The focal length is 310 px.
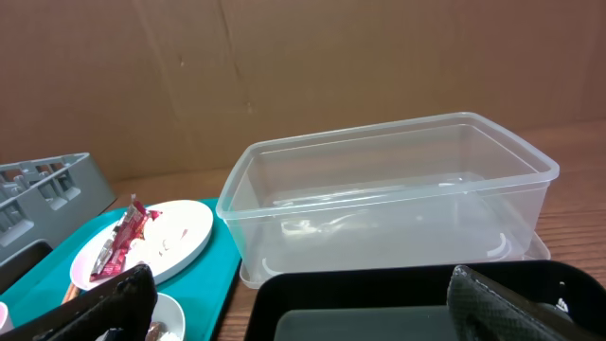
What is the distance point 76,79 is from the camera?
0.600 metres

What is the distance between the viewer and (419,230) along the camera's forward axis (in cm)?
29.0

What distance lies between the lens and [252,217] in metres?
0.282

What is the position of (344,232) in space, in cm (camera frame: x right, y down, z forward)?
(4.2, 6.0, 29.2)

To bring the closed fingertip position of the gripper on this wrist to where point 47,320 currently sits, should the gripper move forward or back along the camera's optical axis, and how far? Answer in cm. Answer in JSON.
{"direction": "back", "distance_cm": 3.4}

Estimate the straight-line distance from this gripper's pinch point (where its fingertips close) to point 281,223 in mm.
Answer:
197

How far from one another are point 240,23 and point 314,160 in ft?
0.927

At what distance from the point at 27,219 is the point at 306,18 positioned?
0.530 meters

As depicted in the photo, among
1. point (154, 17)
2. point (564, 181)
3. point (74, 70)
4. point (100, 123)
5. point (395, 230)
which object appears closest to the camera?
point (395, 230)

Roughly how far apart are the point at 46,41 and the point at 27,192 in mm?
310

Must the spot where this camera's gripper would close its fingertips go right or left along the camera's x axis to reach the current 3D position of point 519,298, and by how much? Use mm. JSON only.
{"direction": "right", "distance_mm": 51}

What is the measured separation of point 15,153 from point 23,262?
1.330 ft

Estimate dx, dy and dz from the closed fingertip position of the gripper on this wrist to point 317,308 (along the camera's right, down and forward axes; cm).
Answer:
(1.7, 10.0, 20.2)

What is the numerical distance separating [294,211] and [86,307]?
21.4 cm

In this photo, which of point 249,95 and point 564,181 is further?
point 249,95

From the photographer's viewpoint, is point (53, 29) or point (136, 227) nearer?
point (136, 227)

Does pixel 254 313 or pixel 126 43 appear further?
pixel 126 43

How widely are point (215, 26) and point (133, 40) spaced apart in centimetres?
15.7

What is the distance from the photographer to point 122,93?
0.605 metres

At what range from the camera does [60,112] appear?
636 mm

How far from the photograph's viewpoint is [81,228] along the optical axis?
0.495 metres

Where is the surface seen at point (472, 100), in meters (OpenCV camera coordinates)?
(0.316, -0.126, 0.563)

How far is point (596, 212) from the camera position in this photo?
0.348 m

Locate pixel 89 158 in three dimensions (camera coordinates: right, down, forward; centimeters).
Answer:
(-39.0, -2.0, 56.3)

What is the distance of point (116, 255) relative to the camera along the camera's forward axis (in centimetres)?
40.4

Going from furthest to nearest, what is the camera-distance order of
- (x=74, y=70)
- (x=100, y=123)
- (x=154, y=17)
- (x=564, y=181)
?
(x=100, y=123)
(x=74, y=70)
(x=154, y=17)
(x=564, y=181)

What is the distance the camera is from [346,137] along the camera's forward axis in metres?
0.435
